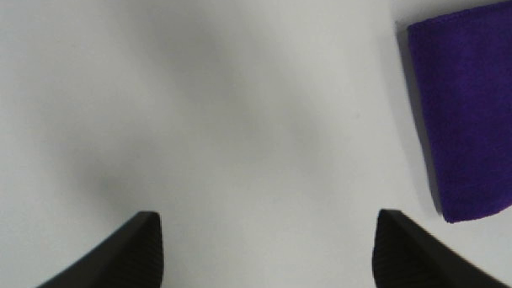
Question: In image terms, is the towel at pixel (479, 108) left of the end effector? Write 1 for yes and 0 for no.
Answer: 0

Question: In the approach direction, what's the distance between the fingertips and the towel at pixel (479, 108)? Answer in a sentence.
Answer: For the fingertips to be even with the towel at pixel (479, 108), the arm must advance 5.9 inches.

